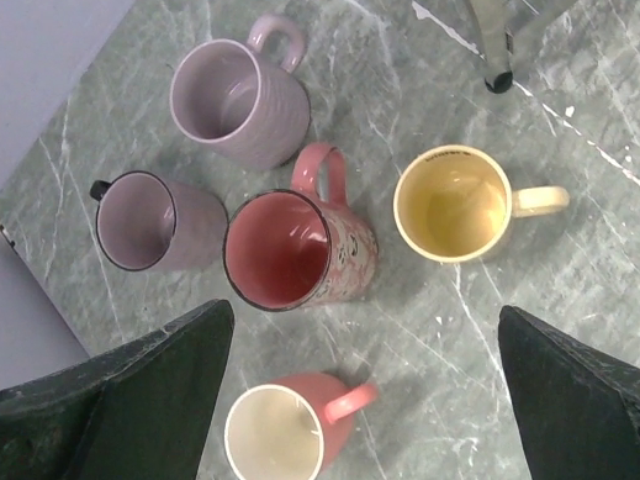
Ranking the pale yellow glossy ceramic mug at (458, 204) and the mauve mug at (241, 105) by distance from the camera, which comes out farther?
mauve mug
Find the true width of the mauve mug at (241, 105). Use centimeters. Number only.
11.6
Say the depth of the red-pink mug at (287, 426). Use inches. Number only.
17.2
